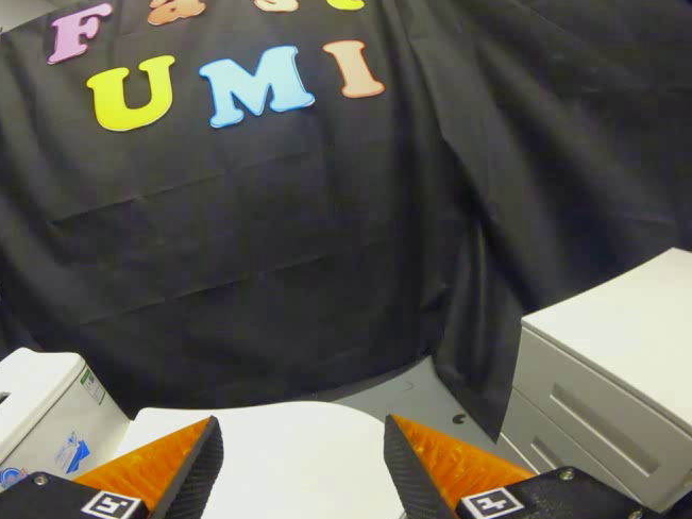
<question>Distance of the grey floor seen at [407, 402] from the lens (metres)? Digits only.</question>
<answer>1.044</answer>
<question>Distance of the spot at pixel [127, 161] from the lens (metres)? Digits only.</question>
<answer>0.949</answer>
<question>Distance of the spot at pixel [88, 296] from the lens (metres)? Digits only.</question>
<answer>0.919</answer>
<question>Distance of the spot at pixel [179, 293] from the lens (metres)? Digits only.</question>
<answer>1.035</answer>
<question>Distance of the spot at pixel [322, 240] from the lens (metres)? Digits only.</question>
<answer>1.175</answer>
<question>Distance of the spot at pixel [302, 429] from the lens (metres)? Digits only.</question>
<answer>0.443</answer>
